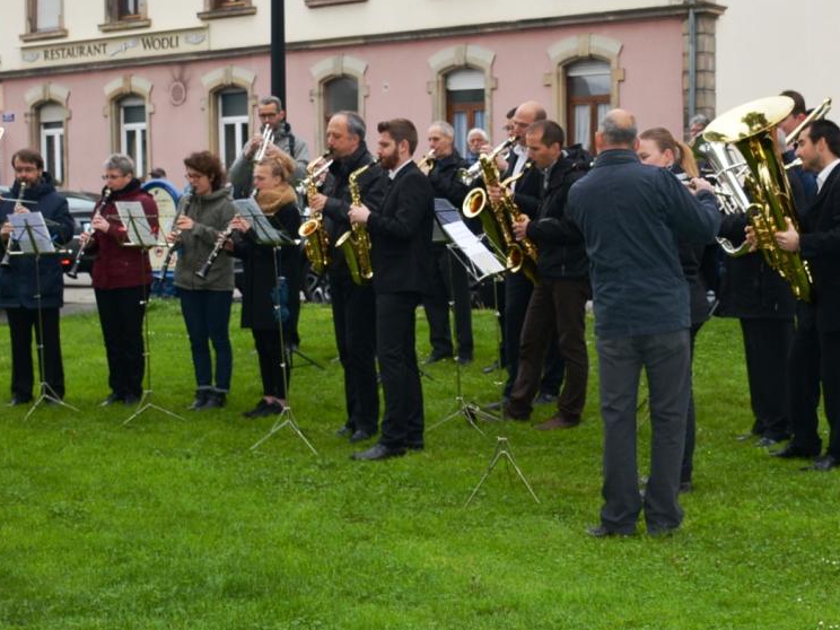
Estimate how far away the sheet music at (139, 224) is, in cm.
1109.4
